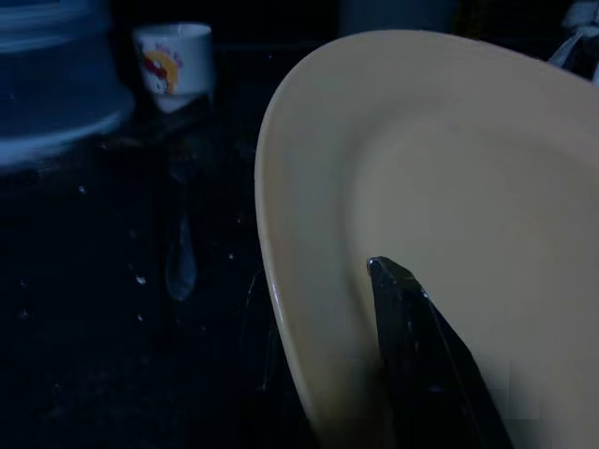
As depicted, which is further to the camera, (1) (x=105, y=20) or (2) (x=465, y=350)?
(1) (x=105, y=20)

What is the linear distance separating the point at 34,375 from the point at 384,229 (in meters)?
0.165

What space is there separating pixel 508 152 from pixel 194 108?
35.6 cm

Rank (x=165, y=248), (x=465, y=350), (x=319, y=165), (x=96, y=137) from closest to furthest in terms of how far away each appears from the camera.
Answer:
(x=465, y=350) → (x=319, y=165) → (x=165, y=248) → (x=96, y=137)

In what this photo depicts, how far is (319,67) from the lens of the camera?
138mm

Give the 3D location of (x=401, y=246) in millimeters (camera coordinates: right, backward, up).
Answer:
(33, -132, -9)

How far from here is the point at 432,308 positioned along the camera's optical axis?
3.11 inches

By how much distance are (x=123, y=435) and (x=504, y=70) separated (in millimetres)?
233

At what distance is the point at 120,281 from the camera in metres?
0.215

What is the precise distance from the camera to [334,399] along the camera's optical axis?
77 millimetres

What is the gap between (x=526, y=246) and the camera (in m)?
0.146

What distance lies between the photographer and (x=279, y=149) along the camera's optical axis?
107 mm

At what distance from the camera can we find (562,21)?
55.4cm

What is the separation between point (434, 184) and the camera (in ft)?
0.507

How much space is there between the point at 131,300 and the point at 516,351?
0.595 ft

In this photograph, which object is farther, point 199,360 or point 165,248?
point 165,248

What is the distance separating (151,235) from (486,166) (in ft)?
0.660

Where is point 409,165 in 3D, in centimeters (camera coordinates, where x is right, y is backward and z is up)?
(4.3, -15.6, 2.3)

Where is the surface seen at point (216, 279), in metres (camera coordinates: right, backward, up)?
(-0.050, -0.217, -0.033)

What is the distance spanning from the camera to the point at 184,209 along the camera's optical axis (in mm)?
274

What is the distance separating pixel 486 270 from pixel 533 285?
0.017 meters

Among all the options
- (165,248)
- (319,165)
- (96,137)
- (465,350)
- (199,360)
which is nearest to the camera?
(465,350)

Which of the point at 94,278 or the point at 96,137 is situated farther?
the point at 96,137
